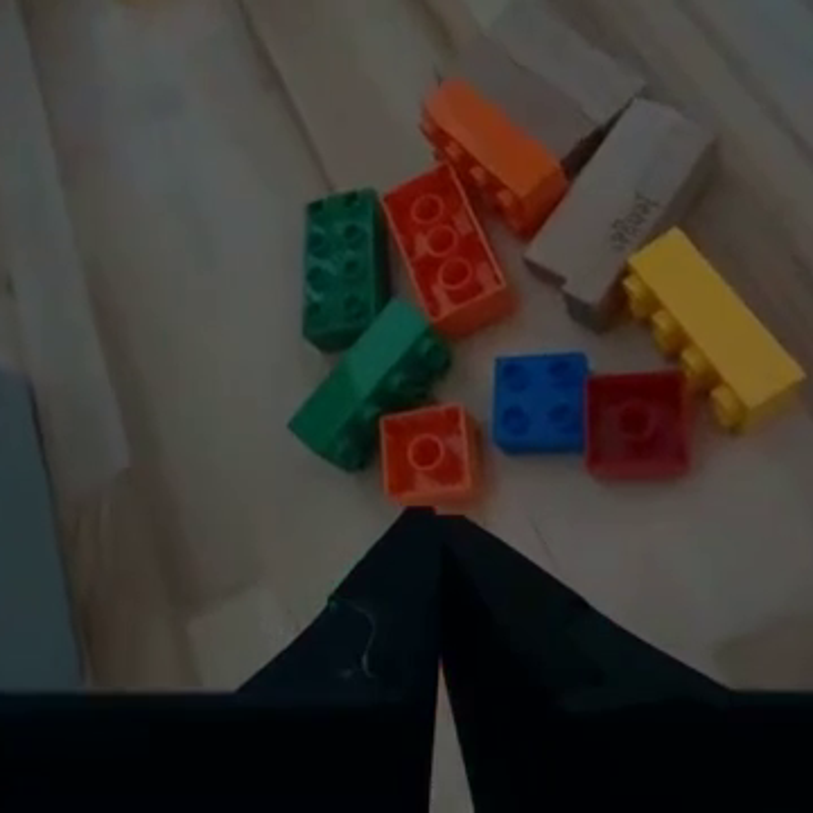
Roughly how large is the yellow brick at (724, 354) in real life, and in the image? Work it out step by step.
Real size ≈ 6.6 cm
Endpoints: (637, 255), (774, 411)
Size in the image = √((774 - 637)² + (411 - 255)²) = 208 px
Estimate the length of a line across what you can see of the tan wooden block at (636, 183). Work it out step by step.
Real size ≈ 8.1 cm
Endpoints: (562, 293), (683, 116)
Size in the image = √((683 - 562)² + (293 - 116)²) = 214 px
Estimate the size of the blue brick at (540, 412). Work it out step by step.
Real size ≈ 3.4 cm
Endpoints: (540, 355), (540, 452)
Size in the image = 452 - 355 = 97 px
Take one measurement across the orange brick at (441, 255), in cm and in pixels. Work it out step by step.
Real size ≈ 3.3 cm
Endpoints: (410, 271), (485, 234)
Size in the image = √((485 - 410)² + (271 - 234)²) = 84 px
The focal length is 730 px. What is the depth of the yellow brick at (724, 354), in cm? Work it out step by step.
Depth = focal length × real size / size in the image = 730 × 6.6 / 208 = 23.2 cm
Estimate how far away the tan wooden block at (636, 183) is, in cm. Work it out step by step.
Depth = focal length × real size / size in the image = 730 × 8.1 / 214 = 27.6 cm
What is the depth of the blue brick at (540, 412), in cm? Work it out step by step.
Depth = focal length × real size / size in the image = 730 × 3.4 / 97 = 25.6 cm
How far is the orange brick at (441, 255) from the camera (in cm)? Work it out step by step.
Depth = focal length × real size / size in the image = 730 × 3.3 / 84 = 28.7 cm
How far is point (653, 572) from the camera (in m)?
0.25
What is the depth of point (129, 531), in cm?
33.0
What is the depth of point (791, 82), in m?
0.28
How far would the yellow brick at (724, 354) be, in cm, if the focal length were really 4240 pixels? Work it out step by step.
Depth = focal length × real size / size in the image = 4240 × 6.6 / 208 = 134.5 cm
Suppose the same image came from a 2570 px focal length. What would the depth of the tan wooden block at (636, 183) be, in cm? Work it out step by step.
Depth = focal length × real size / size in the image = 2570 × 8.1 / 214 = 97.3 cm
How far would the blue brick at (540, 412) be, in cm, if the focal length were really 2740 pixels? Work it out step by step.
Depth = focal length × real size / size in the image = 2740 × 3.4 / 97 = 96.0 cm
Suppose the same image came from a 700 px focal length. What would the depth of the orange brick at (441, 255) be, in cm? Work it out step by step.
Depth = focal length × real size / size in the image = 700 × 3.3 / 84 = 27.5 cm
